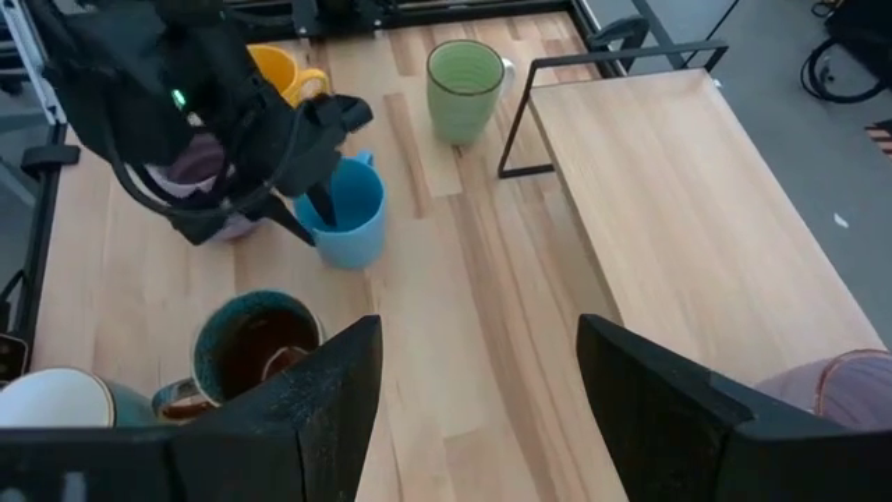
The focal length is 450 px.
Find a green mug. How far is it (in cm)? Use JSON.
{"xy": [468, 71], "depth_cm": 54.2}
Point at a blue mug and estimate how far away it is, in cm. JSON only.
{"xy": [349, 241], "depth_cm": 43.8}
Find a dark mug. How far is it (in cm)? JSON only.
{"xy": [261, 333], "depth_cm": 41.4}
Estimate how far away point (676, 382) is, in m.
0.070
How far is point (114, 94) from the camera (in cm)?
24.0
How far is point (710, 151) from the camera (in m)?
0.422
